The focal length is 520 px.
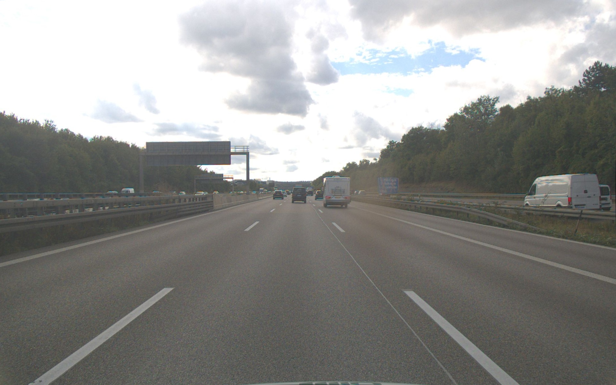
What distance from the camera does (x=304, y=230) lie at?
2003 centimetres

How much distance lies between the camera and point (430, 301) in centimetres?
733

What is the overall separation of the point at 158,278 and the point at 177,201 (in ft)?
72.1

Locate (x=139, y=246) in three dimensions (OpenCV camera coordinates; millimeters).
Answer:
(-4695, 1476, 13983)

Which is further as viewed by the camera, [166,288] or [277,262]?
[277,262]

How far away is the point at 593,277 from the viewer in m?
9.51

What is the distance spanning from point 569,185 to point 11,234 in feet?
94.6

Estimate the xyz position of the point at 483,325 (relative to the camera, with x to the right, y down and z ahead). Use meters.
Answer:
(1.94, 1.48, 5.93)

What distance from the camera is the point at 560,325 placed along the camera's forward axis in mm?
6058

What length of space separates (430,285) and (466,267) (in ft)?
8.00

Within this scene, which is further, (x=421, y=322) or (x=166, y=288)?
(x=166, y=288)

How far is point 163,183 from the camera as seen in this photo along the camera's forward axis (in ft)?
118

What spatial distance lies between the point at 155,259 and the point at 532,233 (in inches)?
578

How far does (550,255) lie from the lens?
12.8 metres

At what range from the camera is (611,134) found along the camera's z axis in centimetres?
5403

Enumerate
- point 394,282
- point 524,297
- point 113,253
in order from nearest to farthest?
point 524,297 → point 394,282 → point 113,253

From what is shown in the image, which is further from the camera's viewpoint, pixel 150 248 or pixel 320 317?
pixel 150 248

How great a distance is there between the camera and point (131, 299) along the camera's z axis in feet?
23.7

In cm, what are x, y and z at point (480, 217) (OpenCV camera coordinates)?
(895, 142, 2779)

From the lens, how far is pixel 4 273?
9.40 m

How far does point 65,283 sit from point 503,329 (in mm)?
6735

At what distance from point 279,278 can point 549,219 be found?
1859 cm

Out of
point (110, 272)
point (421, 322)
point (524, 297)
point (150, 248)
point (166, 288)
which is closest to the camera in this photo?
point (421, 322)
